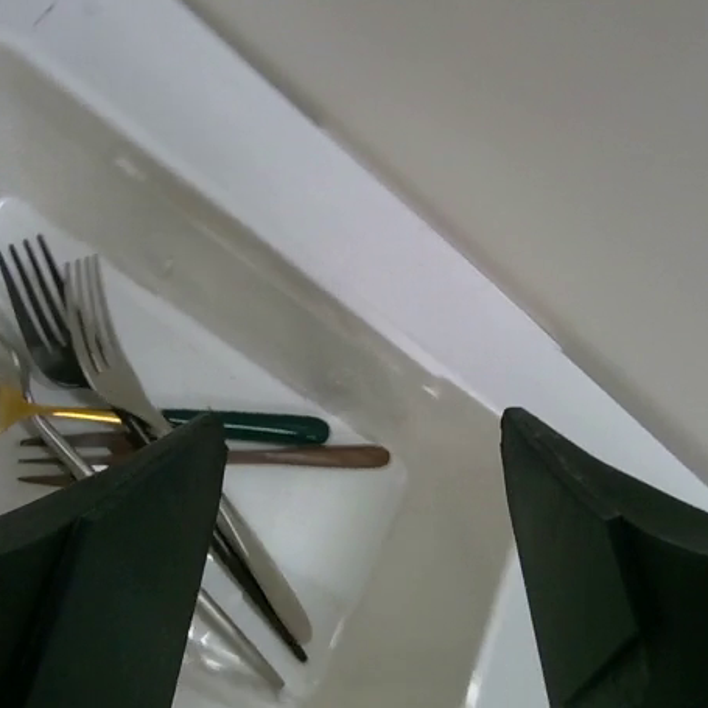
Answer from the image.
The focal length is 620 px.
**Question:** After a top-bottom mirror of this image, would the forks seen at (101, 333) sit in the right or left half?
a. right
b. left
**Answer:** b. left

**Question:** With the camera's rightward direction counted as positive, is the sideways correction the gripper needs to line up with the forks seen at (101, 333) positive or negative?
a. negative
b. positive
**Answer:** a. negative

